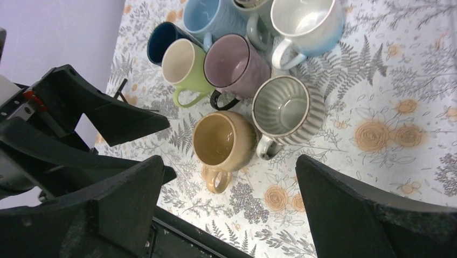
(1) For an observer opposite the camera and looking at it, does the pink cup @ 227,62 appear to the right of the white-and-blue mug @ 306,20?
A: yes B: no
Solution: A: yes
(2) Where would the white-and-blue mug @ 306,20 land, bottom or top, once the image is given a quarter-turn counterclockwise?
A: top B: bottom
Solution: A: top
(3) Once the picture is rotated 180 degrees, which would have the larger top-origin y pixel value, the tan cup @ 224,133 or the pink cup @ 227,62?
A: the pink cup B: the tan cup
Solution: A: the pink cup
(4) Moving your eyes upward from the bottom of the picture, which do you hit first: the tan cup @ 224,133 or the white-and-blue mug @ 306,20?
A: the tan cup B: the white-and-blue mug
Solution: A: the tan cup
